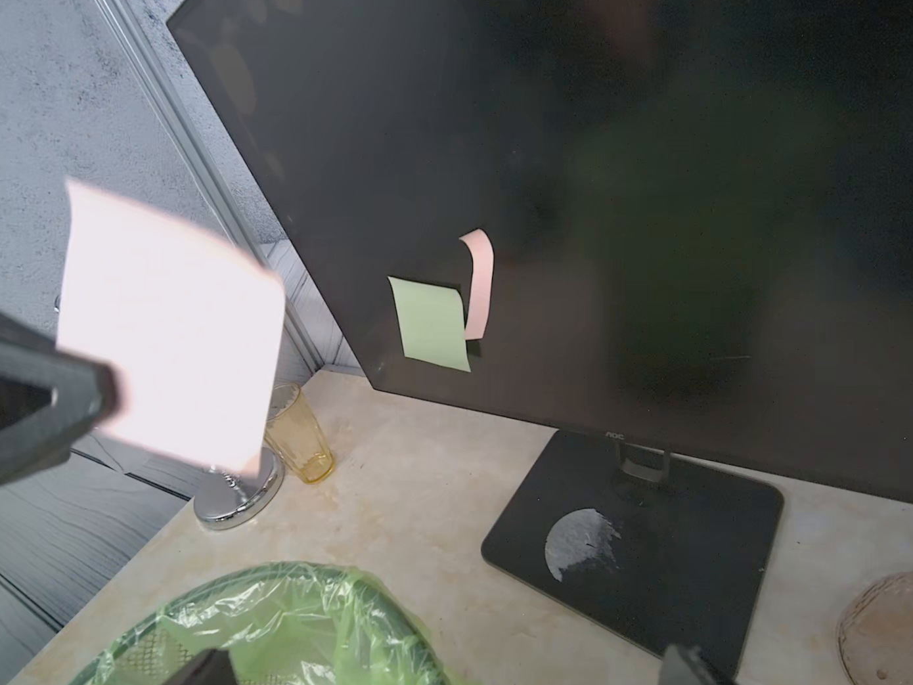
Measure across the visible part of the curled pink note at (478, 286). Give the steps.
Physical size ≈ 8.4 cm
Endpoints: (476, 230), (480, 338)
Size in the image = √((480 - 476)² + (338 - 230)²) = 108 px
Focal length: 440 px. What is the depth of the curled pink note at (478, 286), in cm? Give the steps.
Depth = focal length × physical size / size in the image = 440 × 8.4 / 108 = 34.2 cm
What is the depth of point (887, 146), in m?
0.163
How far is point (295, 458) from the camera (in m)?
0.640
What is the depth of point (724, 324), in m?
0.240
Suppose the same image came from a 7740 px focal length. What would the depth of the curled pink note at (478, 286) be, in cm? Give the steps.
Depth = focal length × physical size / size in the image = 7740 × 8.4 / 108 = 602.0 cm
